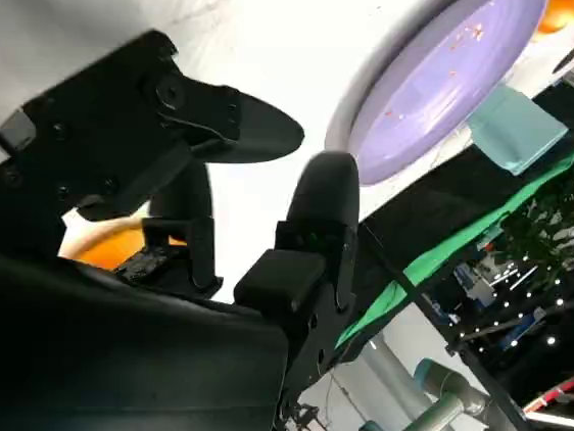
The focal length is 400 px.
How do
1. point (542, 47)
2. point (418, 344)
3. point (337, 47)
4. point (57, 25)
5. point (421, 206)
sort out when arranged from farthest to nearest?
point (418, 344), point (421, 206), point (542, 47), point (337, 47), point (57, 25)

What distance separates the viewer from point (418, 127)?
1.306 feet

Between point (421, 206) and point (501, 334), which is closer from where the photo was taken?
point (421, 206)

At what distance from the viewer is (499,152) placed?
47.6cm

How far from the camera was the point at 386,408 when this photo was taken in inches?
67.35

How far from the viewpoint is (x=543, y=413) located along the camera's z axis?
487.2 centimetres

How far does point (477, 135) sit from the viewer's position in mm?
491

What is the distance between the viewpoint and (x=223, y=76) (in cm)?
19.2

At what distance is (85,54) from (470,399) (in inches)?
61.52

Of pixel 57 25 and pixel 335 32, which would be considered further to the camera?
pixel 335 32

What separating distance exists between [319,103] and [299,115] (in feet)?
0.051

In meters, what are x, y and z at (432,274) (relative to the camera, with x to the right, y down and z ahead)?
(0.422, 0.171, 1.148)

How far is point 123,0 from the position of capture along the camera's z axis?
5.33 inches

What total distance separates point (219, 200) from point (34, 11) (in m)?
0.164

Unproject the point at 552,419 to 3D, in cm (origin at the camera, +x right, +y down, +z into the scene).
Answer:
(328.7, 253.3, 476.9)

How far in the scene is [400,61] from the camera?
261 mm

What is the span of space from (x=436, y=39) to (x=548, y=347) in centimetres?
595.5

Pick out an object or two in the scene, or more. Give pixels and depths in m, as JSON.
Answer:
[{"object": "plate", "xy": [446, 74], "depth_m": 0.349}]
